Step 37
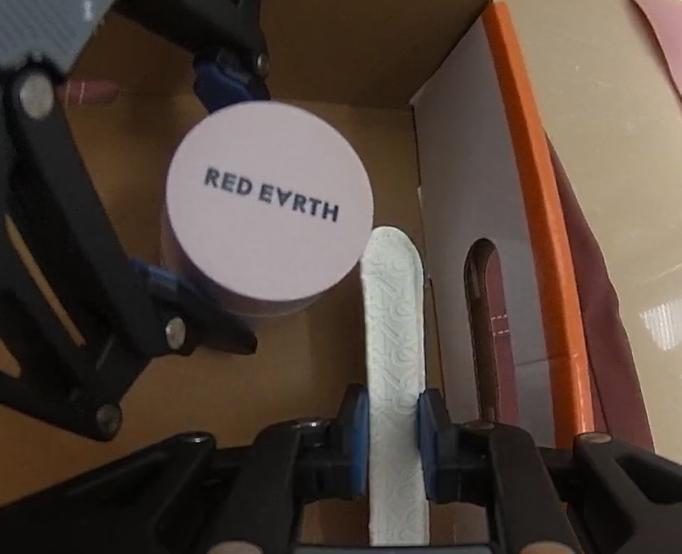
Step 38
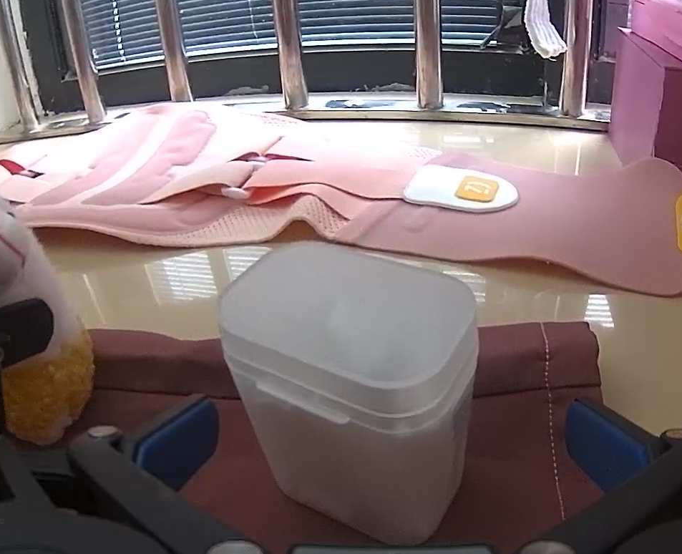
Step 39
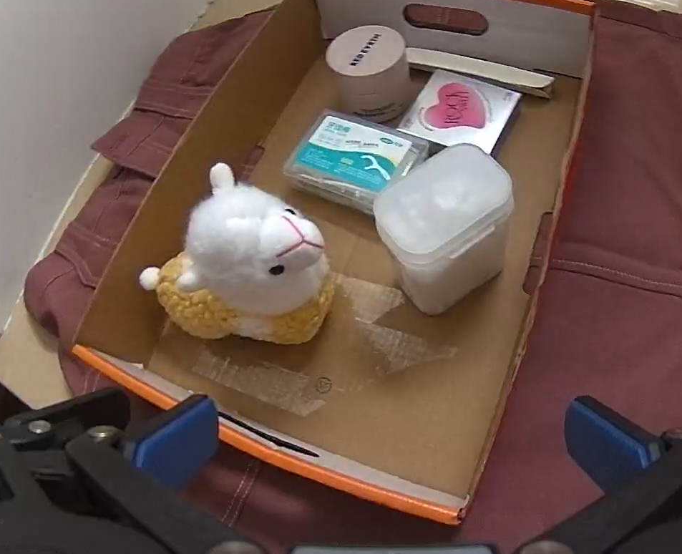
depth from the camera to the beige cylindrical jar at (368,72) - 332 millimetres
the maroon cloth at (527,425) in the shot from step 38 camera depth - 176 millimetres
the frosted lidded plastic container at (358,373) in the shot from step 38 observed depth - 119 millimetres
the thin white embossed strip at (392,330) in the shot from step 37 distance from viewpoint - 148 millimetres
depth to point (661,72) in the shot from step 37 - 292 millimetres
